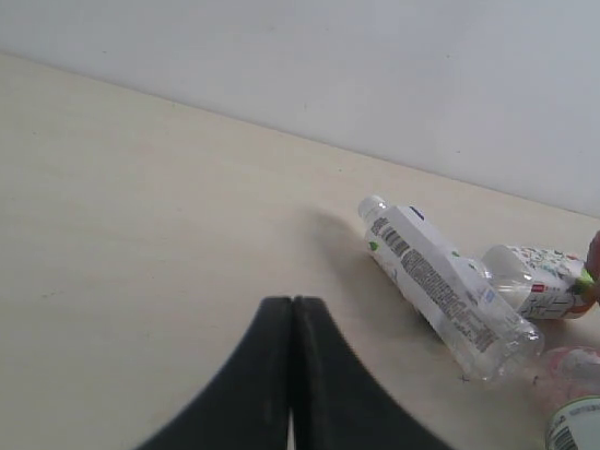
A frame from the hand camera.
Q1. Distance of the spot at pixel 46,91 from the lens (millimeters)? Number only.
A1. 556

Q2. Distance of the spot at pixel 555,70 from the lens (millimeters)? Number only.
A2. 719

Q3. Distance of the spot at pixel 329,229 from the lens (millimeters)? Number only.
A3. 555

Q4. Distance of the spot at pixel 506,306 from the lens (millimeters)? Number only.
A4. 436

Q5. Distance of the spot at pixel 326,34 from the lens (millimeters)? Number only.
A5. 637

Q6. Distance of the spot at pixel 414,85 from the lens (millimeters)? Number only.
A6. 699

